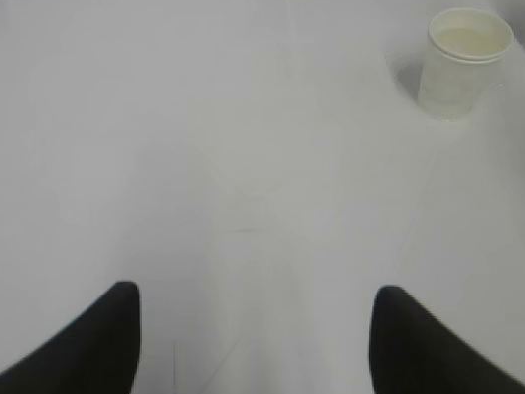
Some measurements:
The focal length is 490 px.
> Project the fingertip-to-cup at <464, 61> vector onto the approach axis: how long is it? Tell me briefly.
Close to 324 mm.
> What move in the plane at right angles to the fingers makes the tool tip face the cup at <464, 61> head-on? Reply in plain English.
176 mm right and 15 mm up in the gripper's own frame.
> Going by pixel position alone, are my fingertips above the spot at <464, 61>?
No.
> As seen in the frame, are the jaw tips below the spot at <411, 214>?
Yes.
